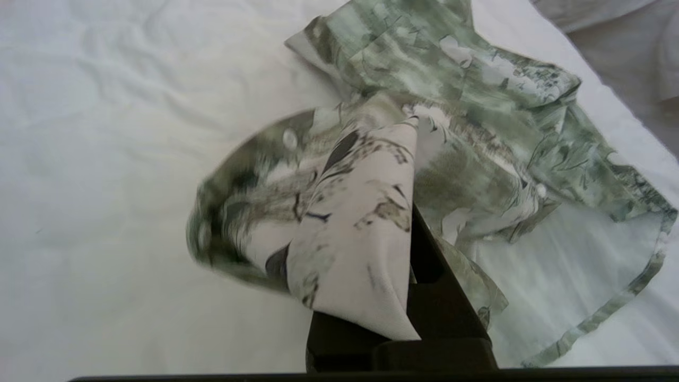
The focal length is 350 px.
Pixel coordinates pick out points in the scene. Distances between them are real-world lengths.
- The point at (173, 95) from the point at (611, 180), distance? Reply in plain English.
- Between the point at (173, 95) and the point at (611, 180), the distance is 18 inches.
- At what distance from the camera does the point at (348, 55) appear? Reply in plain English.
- The point at (348, 55) is at a depth of 15 inches.
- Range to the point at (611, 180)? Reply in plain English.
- The depth of the point at (611, 180) is 14 inches.
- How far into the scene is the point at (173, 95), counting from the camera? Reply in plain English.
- Seen from the camera, the point at (173, 95) lies at a depth of 14 inches.
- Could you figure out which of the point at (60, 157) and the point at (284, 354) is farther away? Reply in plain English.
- Checking the point at (60, 157) against the point at (284, 354), the farther from the camera turns out to be the point at (60, 157).
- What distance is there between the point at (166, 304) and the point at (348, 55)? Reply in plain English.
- As the crow flies, the point at (166, 304) to the point at (348, 55) is 12 inches.
